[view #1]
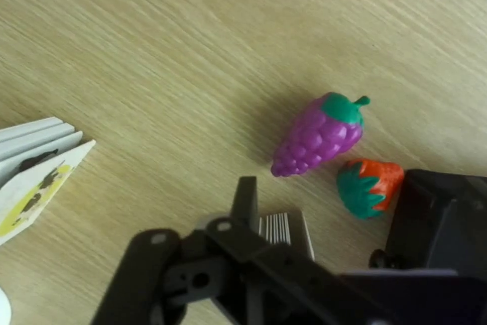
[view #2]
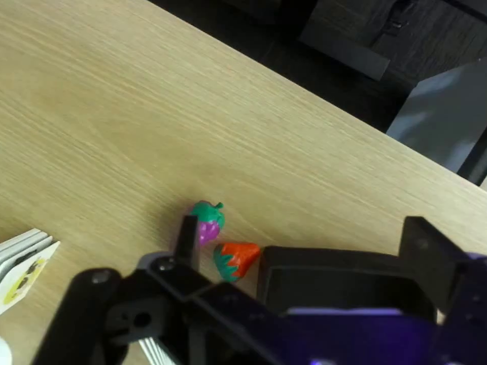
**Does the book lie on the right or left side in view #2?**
Left.

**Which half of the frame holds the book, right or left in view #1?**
Left.

